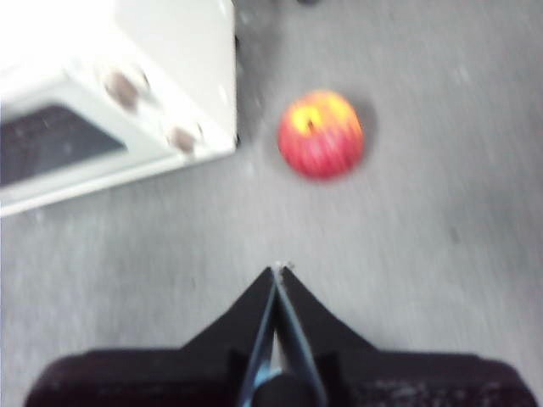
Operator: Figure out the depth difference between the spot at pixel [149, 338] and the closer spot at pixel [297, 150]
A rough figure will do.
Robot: Looks like 5 centimeters.
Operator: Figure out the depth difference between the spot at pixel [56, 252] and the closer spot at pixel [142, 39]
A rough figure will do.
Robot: Looks like 21 centimeters.
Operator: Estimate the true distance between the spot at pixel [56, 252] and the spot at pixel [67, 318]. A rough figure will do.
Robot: I get 9 centimeters.
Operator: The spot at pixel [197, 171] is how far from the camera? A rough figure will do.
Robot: Somewhere near 44 centimeters.
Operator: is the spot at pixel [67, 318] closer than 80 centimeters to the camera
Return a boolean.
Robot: true
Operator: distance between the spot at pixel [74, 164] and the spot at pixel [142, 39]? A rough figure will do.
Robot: About 20 centimeters apart.
